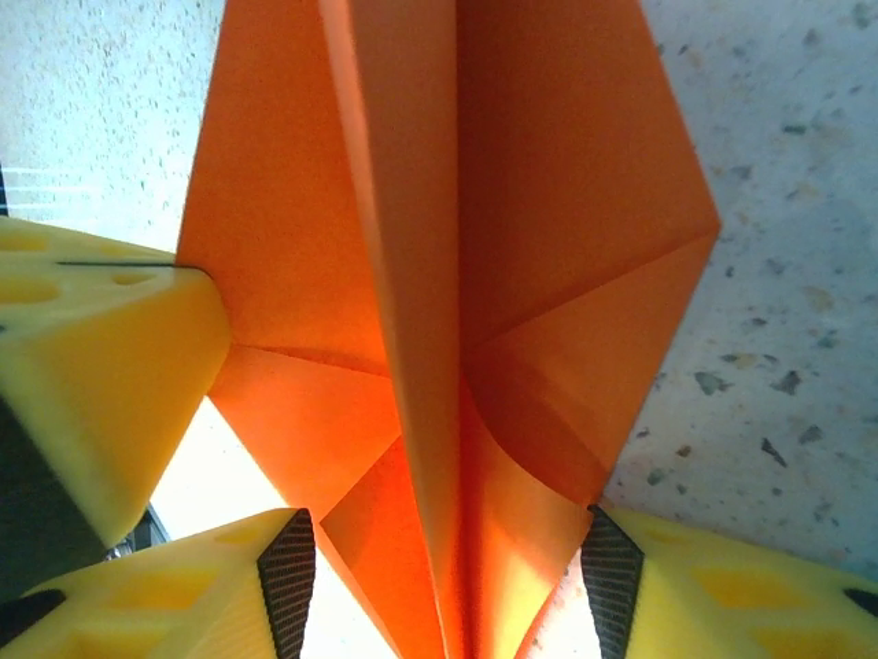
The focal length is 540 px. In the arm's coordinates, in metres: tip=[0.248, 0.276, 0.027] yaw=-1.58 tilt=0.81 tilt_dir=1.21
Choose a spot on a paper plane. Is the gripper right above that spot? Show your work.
Paper plane: at (549, 247)
Spot straight below the gripper: (465, 525)
Gap right in the image ≈ 0.008 m
Gap up in the image ≈ 0.049 m
Image right, in the arm's axes = (cos(yaw), sin(yaw)) = (cos(-1.58), sin(-1.58)) = (-0.009, -1.000)
Image up, in the arm's axes = (-sin(yaw), cos(yaw)) = (1.000, -0.009)
Move = gap right * image right + gap up * image up = 0.008 * (-0.009, -1.000) + 0.049 * (1.000, -0.009) = (0.049, -0.008) m
Goal = tip + move = (0.248, 0.276) + (0.049, -0.008) = (0.297, 0.268) m
Length of the move = sqrt(0.049^2 + (-0.008)^2) = 0.050 m
Lined up (within 0.02 m)? 0.050 >= 0.02, so no
